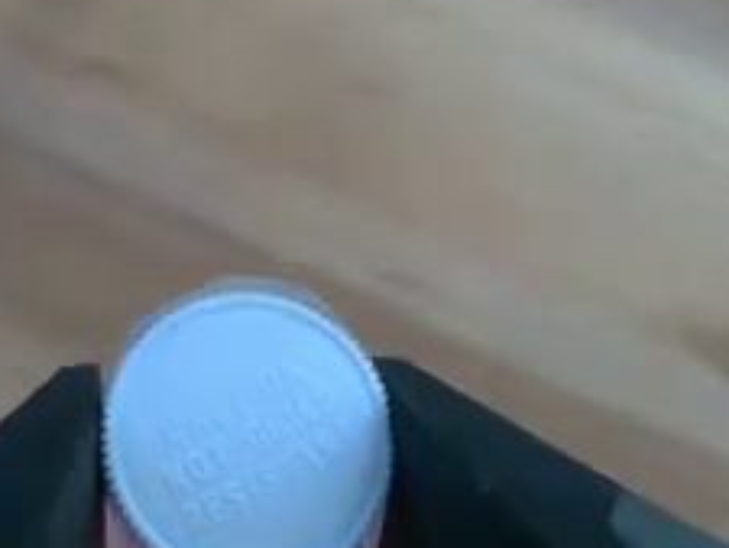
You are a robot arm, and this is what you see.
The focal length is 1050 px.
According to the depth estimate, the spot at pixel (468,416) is 9 cm from the camera.
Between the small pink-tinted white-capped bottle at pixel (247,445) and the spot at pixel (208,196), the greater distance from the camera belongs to the spot at pixel (208,196).
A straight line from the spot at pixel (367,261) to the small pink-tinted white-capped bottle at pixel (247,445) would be 9 cm long.
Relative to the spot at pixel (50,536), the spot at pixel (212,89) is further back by 11 cm.
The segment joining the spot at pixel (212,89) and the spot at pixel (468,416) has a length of 10 cm.
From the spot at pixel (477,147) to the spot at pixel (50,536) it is 13 cm.
